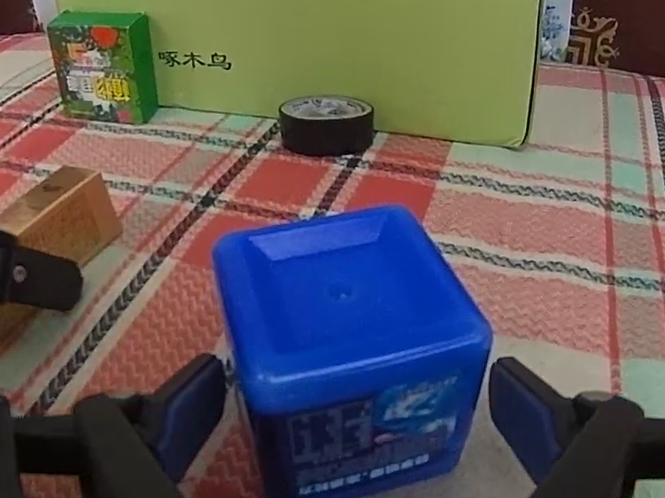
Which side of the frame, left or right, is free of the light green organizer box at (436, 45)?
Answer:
Left.
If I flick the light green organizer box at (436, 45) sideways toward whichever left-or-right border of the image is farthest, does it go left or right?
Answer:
Left.
